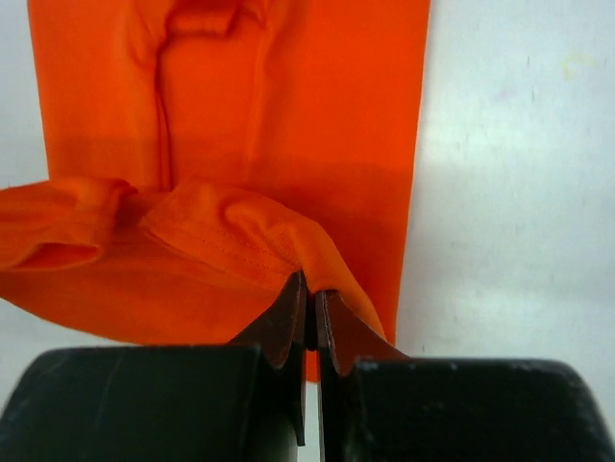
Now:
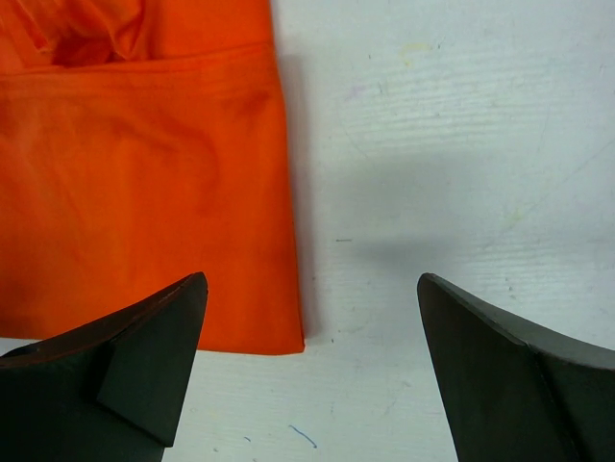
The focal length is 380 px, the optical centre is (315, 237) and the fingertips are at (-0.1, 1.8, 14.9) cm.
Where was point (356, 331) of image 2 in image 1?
[451, 341]
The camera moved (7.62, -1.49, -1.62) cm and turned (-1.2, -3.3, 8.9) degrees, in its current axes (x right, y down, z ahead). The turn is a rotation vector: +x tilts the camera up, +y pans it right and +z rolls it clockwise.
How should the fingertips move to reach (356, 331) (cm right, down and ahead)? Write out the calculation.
In image 1: (451, 341)
Lens distortion: small
Without the rotation = (451, 341) rotated by (1.2, 3.3, -8.9) degrees = (490, 311)
Parallax in x = 490 - 356 = 134 px
Pixels from centre = 490 - 315 = 175 px
Depth = (focal length · move right - pixels from centre · move ahead) / parallax = (380 · 7.62 - 175 · (-1.62)) / 134 = (2895.6 - (-283.5)) / 134 = 3179.1 / 134 = 23.7 cm
Right of the camera = (x - centre x) · depth / focal length = (356 - 315) · 23.7 / 380 = 2.6 cm
Down from the camera = (y - centre y) · depth / focal length = (331 - 237) · 23.7 / 380 = 5.9 cm
From the fingertips = (right, down, depth) - fingertips = (2.6, 5.9, 23.7) - (-0.1, 1.8, 14.9) = (2.7, 4.1, 8.8) cm
Between the fingers? no
